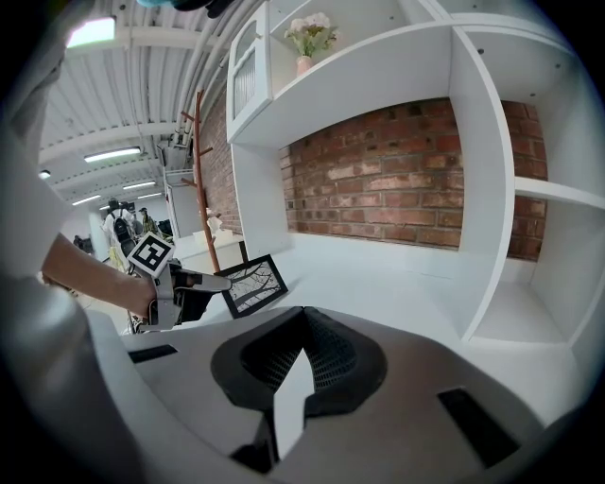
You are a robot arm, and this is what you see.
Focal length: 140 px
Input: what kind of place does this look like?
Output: it looks like a large indoor workspace with a white ceiling, exposed pipes and strip lights.
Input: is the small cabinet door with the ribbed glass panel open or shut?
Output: open
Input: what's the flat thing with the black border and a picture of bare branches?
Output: a framed picture
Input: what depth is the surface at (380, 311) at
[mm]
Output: 257
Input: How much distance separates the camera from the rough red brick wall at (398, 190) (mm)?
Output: 414
